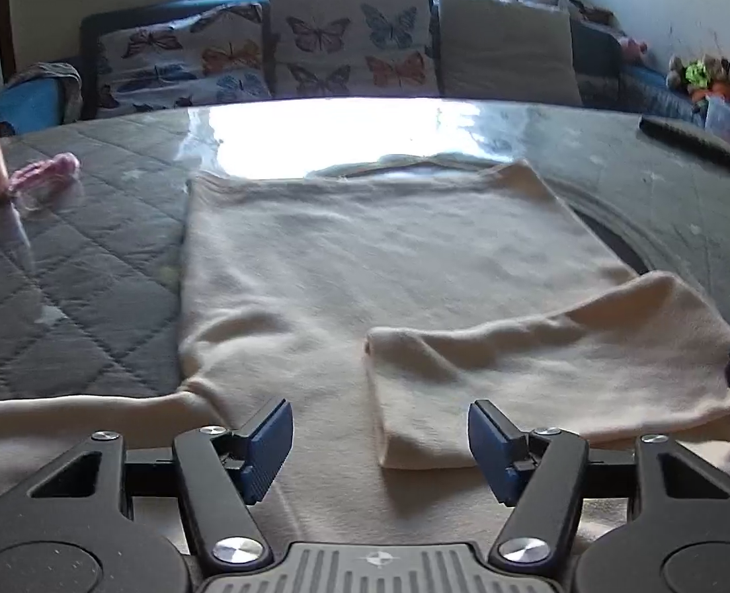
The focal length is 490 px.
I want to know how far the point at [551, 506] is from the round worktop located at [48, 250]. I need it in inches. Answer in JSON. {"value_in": 13}
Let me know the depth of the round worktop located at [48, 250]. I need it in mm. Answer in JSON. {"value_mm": 289}
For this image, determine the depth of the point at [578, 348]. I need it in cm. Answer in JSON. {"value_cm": 24}
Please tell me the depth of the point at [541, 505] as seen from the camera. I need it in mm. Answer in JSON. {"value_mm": 71}
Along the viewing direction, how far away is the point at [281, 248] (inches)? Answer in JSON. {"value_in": 12}
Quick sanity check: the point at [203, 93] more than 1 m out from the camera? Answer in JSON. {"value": true}
